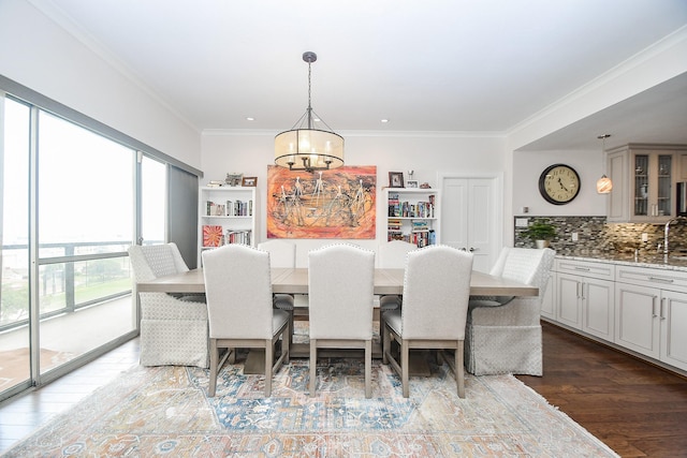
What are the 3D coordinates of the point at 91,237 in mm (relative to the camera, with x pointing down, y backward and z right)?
(74, -2652, -2155)

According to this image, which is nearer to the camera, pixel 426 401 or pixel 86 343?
pixel 426 401

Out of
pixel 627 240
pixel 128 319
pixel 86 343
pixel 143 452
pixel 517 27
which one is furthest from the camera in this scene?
pixel 627 240

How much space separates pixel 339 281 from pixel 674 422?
2117 mm

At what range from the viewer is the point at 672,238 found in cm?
404

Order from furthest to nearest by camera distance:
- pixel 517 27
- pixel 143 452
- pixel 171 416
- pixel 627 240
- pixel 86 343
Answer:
pixel 627 240
pixel 86 343
pixel 517 27
pixel 171 416
pixel 143 452

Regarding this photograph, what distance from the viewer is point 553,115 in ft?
11.4

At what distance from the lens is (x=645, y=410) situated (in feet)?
6.31

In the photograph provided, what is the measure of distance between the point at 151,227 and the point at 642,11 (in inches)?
176

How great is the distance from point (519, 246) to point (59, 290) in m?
5.05

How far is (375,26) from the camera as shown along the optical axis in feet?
7.09

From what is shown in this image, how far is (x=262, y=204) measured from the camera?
445cm

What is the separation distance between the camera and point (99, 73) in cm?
253

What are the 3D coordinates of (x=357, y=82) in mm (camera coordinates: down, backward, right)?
(-1401, -2951, 138)

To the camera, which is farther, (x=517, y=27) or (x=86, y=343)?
(x=86, y=343)

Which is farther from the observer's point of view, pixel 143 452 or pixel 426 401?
pixel 426 401

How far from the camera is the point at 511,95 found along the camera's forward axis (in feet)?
10.6

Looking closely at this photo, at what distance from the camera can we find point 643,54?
2.41 metres

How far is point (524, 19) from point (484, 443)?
260cm

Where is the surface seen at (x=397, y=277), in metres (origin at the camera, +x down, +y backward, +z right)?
(0.39, -2.53, 0.44)

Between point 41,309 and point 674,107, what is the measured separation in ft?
17.8

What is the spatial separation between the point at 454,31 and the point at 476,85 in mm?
933

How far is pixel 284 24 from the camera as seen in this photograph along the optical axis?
2.14 metres
